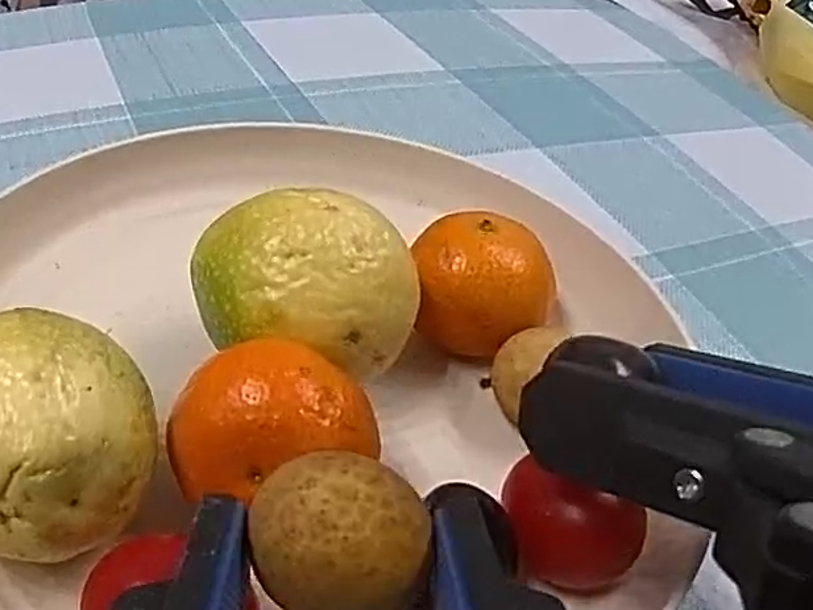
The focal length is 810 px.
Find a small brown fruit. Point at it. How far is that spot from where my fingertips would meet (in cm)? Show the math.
Where the fingertips would meet: pixel (336, 518), depth ≈ 13.1 cm
Small brown fruit: pixel (343, 534), depth ≈ 10.9 cm
Ahead = object depth - fingertip depth = 10.9 - 13.1 = -2.2 cm
Right of the fingertips ≈ 0.1 cm
Down from the fingertips ≈ -0.3 cm
Straight-line distance = √(ahead² + right² + down²) = √((-2.2)² + 0.1² + (-0.3)²) = 2.2 cm
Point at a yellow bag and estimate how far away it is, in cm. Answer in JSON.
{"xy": [811, 70], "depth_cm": 58.3}
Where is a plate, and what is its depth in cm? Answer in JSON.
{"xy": [94, 237], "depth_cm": 22.8}
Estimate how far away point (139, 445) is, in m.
0.140
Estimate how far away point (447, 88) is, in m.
0.352
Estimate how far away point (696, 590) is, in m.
0.167
